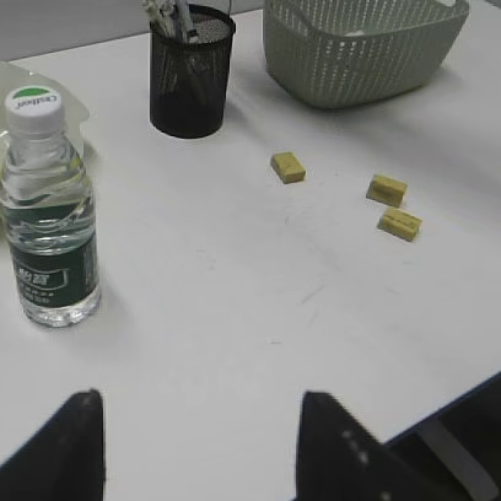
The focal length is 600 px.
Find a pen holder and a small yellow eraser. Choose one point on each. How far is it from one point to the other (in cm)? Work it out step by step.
Pen holder: at (188, 85), depth ~ 58.3 cm
Small yellow eraser: at (286, 165), depth ~ 57.5 cm
Gap in the image plane ~ 12.2 cm
Depth gap = 58.3 - 57.5 = 0.8 cm
Total distance = sqrt(gap in the image plane**2 + depth gap**2) = sqrt(12.2**2 + 0.8**2) = 12.2 cm
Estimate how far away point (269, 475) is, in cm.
37.1
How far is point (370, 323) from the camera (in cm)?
46.0
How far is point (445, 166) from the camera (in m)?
0.609
